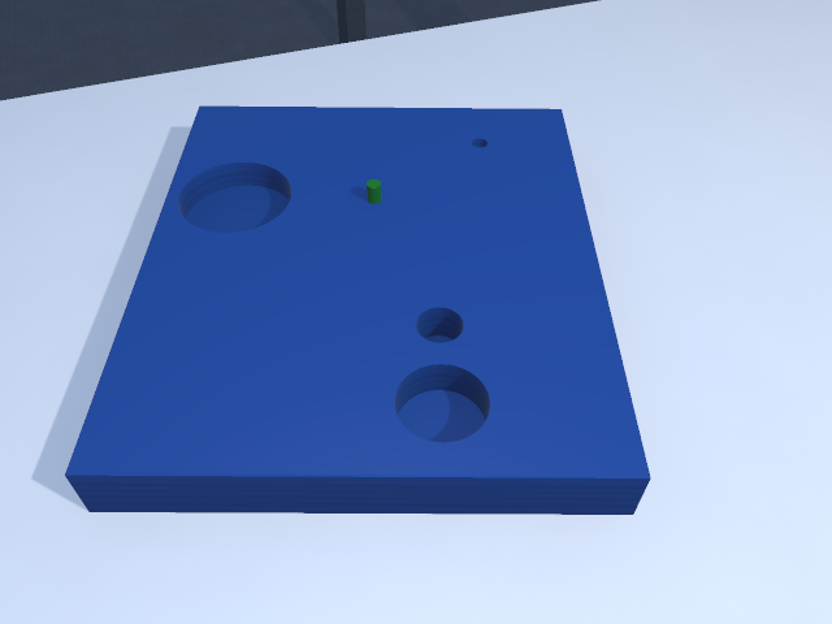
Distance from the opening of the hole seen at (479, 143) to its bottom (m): 0.004
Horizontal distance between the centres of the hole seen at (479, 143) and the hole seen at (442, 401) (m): 0.149
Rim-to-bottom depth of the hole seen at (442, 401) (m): 0.015
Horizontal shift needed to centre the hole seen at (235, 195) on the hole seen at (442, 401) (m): 0.138
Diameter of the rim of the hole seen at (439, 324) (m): 0.017
